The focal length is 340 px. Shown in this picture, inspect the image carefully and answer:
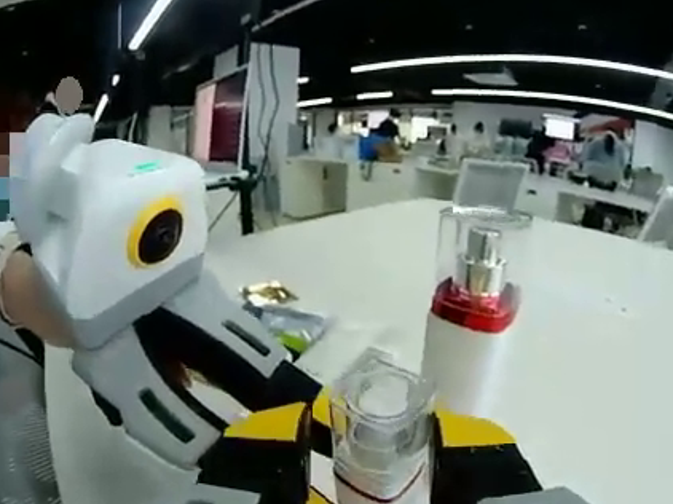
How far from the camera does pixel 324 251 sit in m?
0.625

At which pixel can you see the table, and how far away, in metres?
(637, 399), 0.193 metres

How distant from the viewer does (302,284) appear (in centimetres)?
48.0

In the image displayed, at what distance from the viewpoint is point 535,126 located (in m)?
4.470

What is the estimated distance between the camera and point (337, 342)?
308 millimetres

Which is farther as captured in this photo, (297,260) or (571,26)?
(571,26)

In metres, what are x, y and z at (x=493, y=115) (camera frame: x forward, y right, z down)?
(4.812, 2.551, -2.287)

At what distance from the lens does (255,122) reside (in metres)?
4.319

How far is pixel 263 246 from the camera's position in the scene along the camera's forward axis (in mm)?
662

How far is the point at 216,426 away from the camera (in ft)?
0.376

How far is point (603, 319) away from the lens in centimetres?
33.5

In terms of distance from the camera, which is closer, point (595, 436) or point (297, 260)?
point (595, 436)

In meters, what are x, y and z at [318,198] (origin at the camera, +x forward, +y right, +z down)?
(4.197, -0.234, -0.669)

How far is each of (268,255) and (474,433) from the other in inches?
21.78

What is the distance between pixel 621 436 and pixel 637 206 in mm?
2442

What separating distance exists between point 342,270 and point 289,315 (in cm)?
16.7

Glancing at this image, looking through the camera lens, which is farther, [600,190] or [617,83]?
[617,83]

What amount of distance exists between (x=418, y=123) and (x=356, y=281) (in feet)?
17.832
